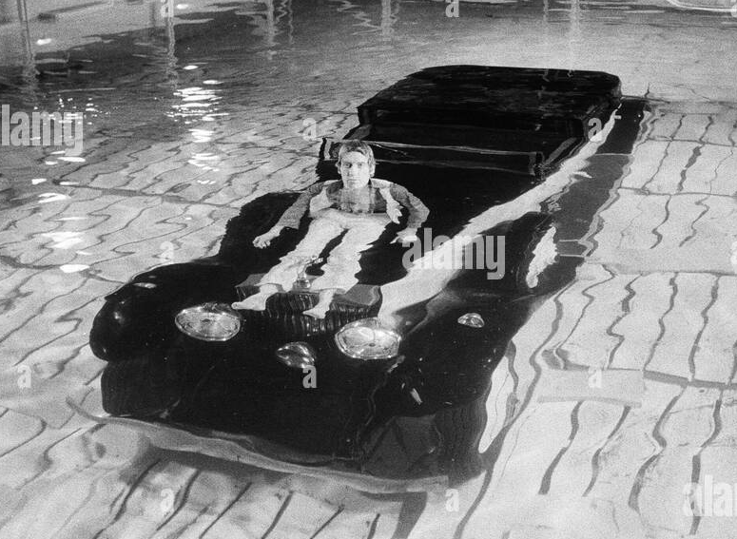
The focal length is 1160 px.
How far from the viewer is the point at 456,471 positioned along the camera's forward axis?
2.93 metres

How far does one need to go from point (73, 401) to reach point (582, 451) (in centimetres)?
145

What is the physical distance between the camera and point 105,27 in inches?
407

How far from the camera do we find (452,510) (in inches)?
110

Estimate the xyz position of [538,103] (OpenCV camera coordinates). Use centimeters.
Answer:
(89, -87, 601)

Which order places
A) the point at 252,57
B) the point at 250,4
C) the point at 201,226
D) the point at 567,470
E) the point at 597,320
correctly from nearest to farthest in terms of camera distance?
the point at 567,470 < the point at 597,320 < the point at 201,226 < the point at 252,57 < the point at 250,4

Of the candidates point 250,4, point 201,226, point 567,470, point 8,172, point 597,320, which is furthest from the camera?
point 250,4

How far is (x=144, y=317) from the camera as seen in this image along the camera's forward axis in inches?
141

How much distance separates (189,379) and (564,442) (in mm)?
1040

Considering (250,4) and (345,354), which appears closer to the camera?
(345,354)

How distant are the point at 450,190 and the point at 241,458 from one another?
1.99 metres

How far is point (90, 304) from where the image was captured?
4116 millimetres

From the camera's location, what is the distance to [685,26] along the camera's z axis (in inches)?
394

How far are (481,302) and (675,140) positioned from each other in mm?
2840

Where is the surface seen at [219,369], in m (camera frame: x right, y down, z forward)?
(-0.41, 0.28, 3.22)

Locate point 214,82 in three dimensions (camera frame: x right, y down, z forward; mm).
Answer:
(-1036, -1265, 7940)

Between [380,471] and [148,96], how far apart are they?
513 centimetres

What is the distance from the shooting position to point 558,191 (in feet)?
17.2

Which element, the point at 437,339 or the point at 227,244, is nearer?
the point at 437,339

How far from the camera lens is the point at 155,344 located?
3.40 metres

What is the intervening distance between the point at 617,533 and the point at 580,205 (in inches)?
103

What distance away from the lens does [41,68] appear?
8.51 metres

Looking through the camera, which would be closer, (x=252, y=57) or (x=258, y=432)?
(x=258, y=432)
